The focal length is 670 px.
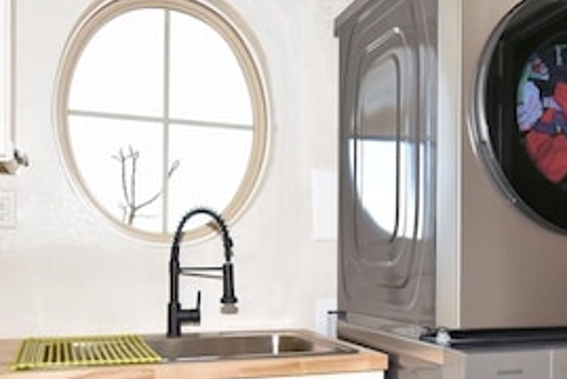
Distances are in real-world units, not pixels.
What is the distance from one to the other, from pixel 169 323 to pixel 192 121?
28.9 inches

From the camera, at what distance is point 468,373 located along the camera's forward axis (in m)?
1.43

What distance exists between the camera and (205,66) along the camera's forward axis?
2.46 m

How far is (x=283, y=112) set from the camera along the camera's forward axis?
2.40 meters

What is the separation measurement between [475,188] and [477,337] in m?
0.38

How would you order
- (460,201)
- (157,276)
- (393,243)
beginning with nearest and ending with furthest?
(460,201)
(393,243)
(157,276)

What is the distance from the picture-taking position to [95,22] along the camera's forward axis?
7.64 feet

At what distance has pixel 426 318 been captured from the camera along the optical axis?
163 centimetres

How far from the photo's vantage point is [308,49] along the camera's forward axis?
8.01 feet

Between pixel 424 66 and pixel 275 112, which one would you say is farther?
pixel 275 112

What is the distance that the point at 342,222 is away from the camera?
2.31 m

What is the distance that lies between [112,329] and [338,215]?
33.7 inches

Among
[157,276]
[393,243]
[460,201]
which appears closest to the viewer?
[460,201]

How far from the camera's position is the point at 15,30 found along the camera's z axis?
2.16m

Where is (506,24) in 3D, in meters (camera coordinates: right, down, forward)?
(0.52, -0.38, 1.59)

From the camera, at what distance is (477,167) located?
155 centimetres

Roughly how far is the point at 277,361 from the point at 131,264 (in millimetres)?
744

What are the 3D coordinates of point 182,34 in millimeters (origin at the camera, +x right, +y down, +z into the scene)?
(-348, -532, 2444)

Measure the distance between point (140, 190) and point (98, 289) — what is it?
38 cm

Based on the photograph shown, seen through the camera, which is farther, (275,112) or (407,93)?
(275,112)

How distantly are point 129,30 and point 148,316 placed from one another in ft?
3.23

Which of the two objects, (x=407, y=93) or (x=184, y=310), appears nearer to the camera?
(x=407, y=93)

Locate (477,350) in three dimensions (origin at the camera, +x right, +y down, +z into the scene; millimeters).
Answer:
(440, 367, 1475)
